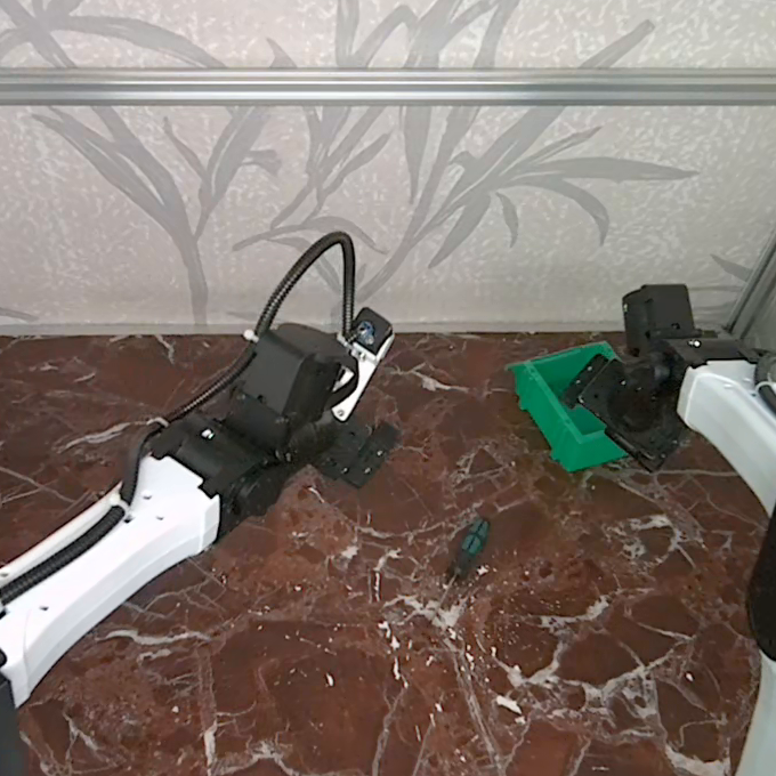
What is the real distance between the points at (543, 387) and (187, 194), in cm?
52.6
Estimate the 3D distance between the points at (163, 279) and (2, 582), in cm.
78.5
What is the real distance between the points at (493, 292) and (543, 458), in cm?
28.1
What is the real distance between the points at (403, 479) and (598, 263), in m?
0.442
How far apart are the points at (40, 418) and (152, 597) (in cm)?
32.3
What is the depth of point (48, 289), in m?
1.222
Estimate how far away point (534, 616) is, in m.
0.951
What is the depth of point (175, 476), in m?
0.566
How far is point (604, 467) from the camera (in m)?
1.091
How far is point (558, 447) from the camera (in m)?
1.060
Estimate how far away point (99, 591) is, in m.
0.508
